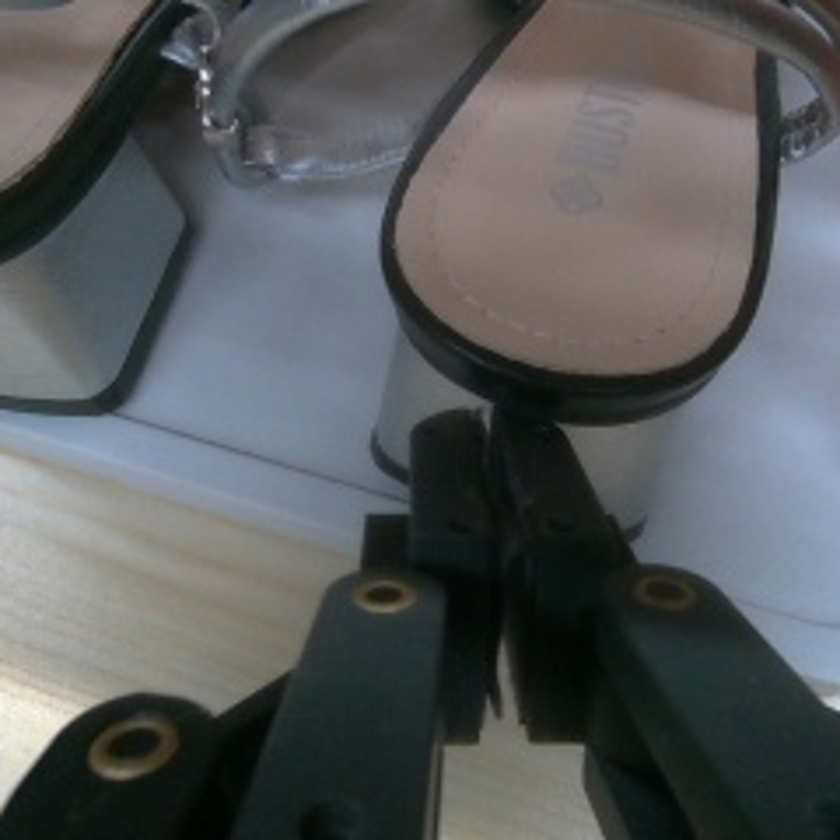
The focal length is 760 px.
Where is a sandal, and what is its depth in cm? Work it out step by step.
Location: (579, 218)
Edge pixels: (448, 99), (768, 249)
Apparent span = sqrt((768 - 448)^2 + (249 - 99)^2) = 353 px
Physical span ≈ 4.4 cm
Distance from the camera = focal length * physical span / apparent span = 760 * 4.4 / 353 = 9.5 cm
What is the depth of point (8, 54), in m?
0.121
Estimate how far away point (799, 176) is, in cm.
16.9
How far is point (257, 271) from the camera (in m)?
0.161
